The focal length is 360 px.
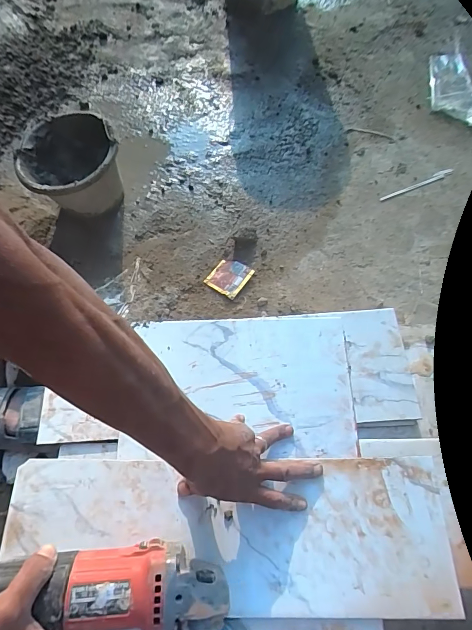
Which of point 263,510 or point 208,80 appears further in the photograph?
point 208,80

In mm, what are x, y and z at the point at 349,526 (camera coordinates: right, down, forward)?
(126, 236, 406)

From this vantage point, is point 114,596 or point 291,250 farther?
point 291,250

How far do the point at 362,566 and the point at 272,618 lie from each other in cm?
10.8

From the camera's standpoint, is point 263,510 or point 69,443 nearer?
point 263,510

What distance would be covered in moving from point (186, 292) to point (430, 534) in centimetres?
59.8

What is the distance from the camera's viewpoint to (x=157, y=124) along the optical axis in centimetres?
107.8

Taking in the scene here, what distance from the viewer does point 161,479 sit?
16.87 inches

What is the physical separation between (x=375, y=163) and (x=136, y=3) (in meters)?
1.074

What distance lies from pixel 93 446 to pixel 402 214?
2.748ft

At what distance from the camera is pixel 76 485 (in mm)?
430

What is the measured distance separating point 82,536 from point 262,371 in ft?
0.921

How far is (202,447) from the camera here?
1.021 ft

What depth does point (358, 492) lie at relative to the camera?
418mm

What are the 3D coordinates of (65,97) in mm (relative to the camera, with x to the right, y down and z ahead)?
(-524, -667, 1116)

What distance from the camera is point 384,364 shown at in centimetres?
49.6

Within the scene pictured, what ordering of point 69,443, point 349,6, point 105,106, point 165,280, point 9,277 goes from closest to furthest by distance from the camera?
point 9,277 < point 69,443 < point 165,280 < point 105,106 < point 349,6

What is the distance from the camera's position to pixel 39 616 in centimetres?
30.7

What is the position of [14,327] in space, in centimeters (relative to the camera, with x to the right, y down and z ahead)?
(-10.8, 0.6, 17.8)

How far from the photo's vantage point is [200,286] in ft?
2.665

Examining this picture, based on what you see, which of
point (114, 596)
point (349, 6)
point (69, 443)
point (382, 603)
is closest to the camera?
point (114, 596)

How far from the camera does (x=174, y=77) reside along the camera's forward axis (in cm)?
117.4

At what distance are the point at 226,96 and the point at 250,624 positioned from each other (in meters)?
1.236
